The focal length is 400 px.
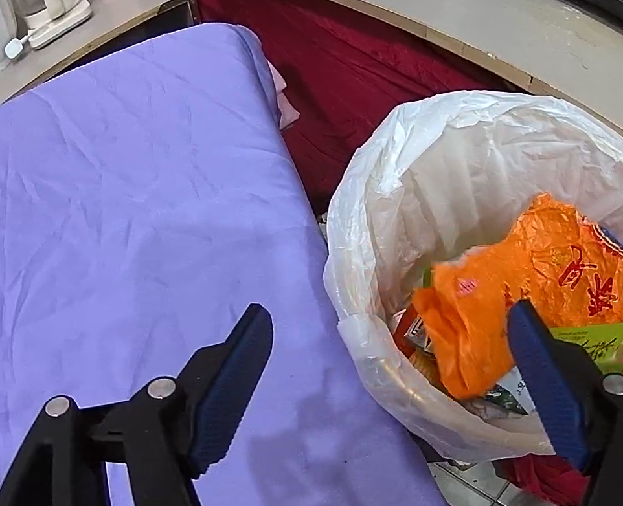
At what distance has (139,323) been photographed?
0.788 ft

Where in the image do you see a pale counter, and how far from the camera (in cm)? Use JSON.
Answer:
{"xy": [580, 51], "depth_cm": 29.1}

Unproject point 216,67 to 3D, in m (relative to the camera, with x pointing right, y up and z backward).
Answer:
(-0.105, 0.186, -0.375)

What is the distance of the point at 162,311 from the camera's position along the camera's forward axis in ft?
0.800

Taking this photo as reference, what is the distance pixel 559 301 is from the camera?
265mm

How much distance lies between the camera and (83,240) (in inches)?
10.87

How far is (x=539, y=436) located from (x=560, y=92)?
0.266 meters

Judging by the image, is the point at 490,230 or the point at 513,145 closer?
the point at 513,145

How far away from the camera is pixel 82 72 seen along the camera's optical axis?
40.4 cm

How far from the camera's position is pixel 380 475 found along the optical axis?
186 millimetres

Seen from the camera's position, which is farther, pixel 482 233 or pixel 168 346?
pixel 482 233

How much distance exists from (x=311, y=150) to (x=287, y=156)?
533mm

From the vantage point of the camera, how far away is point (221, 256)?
0.858 ft

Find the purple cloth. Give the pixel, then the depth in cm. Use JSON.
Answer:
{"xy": [93, 199], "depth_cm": 29.6}

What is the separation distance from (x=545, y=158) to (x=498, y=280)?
0.437ft

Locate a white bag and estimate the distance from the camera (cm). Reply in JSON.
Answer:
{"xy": [451, 142], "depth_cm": 27.3}

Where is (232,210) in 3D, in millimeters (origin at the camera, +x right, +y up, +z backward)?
(-57, 29, -280)

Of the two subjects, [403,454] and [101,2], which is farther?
[101,2]

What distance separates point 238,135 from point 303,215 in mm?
100

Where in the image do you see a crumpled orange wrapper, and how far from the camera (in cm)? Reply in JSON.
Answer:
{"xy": [548, 271], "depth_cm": 27.9}

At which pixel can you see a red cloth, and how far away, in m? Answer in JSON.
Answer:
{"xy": [353, 58], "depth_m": 0.534}

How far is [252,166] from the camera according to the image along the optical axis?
0.300 meters
